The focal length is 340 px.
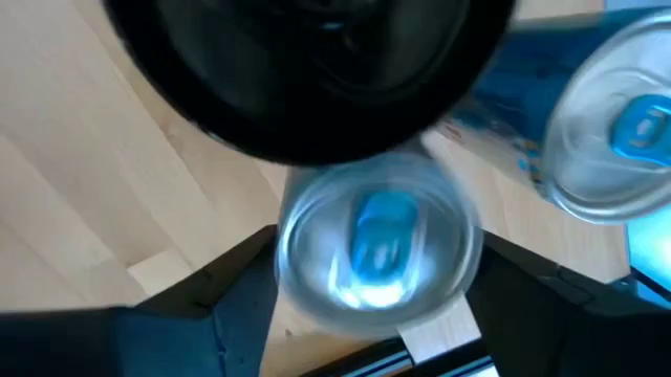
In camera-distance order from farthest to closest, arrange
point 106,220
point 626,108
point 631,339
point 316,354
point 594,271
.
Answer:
point 316,354 > point 594,271 > point 106,220 > point 626,108 > point 631,339

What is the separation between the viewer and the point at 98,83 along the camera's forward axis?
22.4 centimetres

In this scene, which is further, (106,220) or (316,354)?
(316,354)

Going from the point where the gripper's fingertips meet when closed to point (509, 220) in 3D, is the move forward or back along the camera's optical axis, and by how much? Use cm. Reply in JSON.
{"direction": "forward", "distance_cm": 14.4}

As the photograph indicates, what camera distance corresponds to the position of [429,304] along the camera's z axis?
0.094 metres

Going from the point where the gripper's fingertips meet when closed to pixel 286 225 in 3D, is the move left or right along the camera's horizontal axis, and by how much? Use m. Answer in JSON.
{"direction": "left", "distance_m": 0.023}

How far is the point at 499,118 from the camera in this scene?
9.5cm

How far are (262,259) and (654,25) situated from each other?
9.9 cm

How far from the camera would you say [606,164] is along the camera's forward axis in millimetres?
85

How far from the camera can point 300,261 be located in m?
0.088

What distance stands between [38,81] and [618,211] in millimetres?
305

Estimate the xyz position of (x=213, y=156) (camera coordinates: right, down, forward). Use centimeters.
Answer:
(-9.0, -2.4, 25.3)

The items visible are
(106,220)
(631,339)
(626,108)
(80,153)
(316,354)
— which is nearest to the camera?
(631,339)

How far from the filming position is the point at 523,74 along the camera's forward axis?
0.087 meters

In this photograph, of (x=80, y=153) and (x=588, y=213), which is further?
(x=80, y=153)

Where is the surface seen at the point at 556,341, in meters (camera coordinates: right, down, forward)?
(0.042, 0.029, 0.065)

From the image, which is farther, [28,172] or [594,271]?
[594,271]

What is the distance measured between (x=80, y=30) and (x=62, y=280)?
0.193 m

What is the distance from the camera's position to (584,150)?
0.082 m

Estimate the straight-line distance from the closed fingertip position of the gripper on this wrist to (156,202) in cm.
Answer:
21.1

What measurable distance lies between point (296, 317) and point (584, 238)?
25.2 cm

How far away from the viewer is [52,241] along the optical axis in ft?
0.858

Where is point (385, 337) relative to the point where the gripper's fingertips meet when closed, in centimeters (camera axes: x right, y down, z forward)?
(3.9, 13.0, 23.2)

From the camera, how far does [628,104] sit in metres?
0.078

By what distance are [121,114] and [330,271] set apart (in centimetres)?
21.7

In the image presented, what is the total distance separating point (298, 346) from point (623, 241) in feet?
0.975

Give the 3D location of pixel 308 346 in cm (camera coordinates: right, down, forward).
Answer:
(-2.6, 15.3, 33.4)
